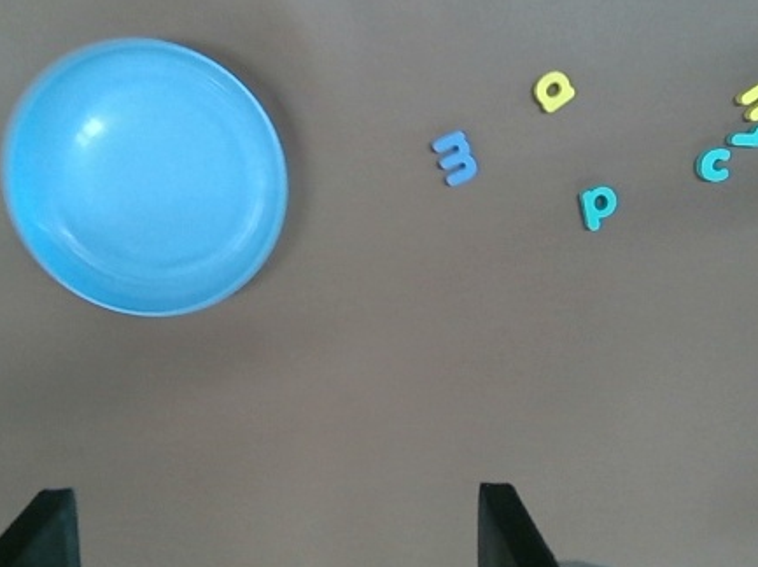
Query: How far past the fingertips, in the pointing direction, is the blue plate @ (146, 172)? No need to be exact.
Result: about 13 in
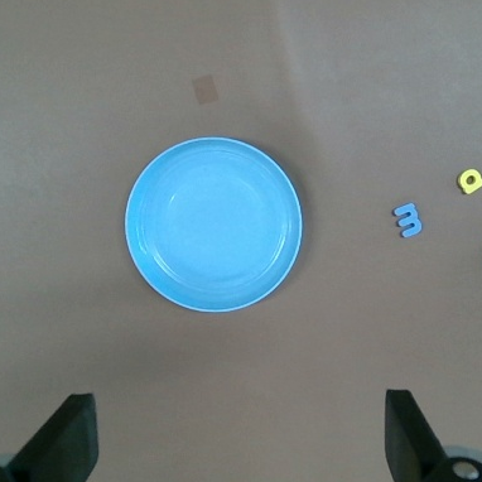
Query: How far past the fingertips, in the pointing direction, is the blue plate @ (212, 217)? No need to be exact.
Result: about 16 in
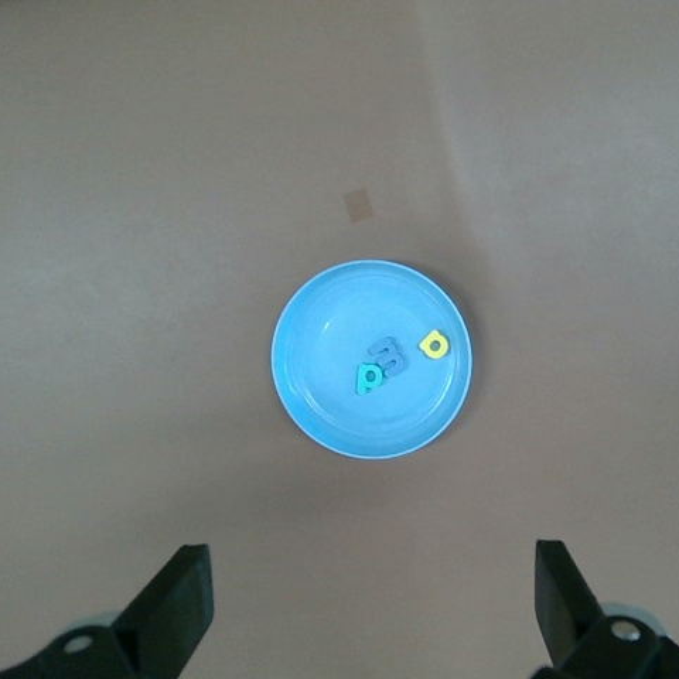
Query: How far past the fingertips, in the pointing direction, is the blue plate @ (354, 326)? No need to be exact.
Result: about 16 in
